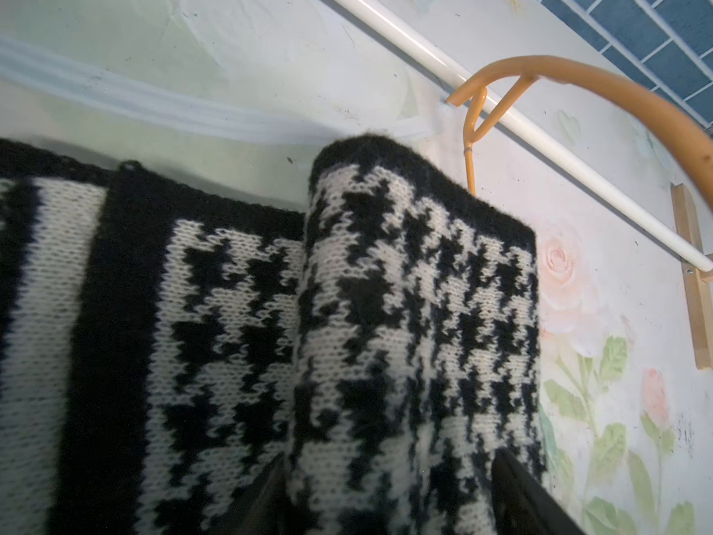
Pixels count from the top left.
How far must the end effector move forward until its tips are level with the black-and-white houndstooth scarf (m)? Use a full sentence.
For the fingertips to be even with the black-and-white houndstooth scarf, the arm must advance 0.024m.
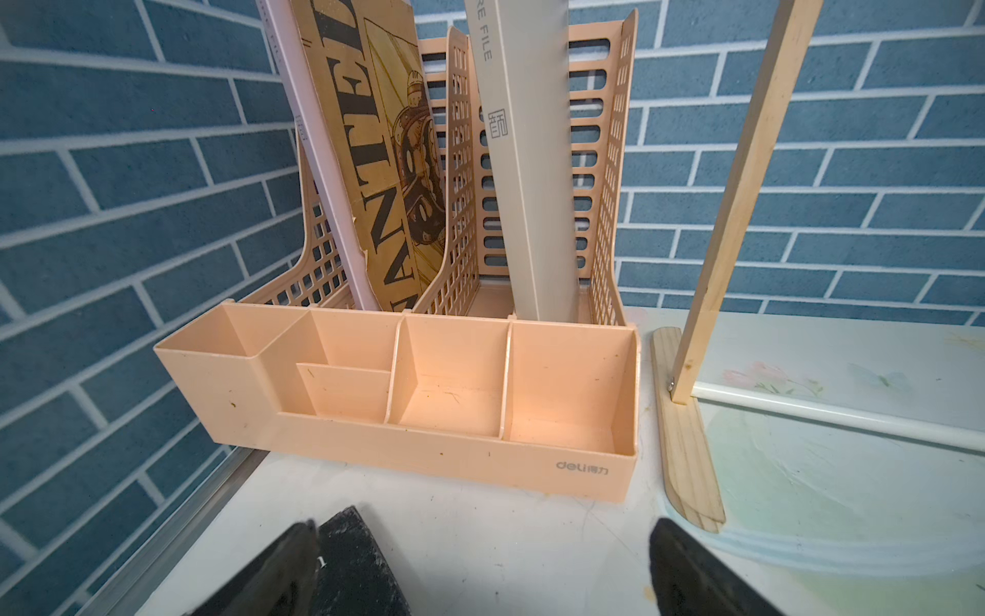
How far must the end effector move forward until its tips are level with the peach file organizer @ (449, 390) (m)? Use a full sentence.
For the fingertips to be even with the peach file organizer @ (449, 390), the arm must advance 0.167m.
